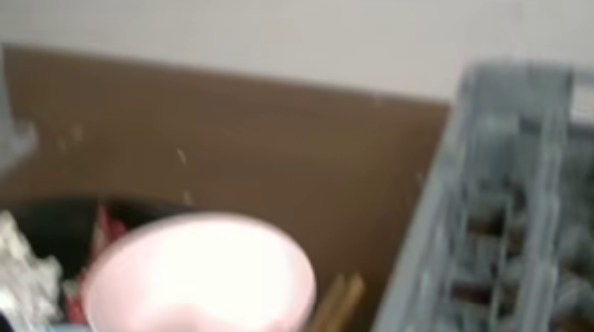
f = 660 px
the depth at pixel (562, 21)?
0.582 m
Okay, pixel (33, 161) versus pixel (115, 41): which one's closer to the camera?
Pixel (33, 161)
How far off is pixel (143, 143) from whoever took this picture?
0.595 m
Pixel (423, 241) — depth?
0.298 m
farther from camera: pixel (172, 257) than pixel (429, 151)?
Nope
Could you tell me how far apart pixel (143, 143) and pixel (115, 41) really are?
0.227 m
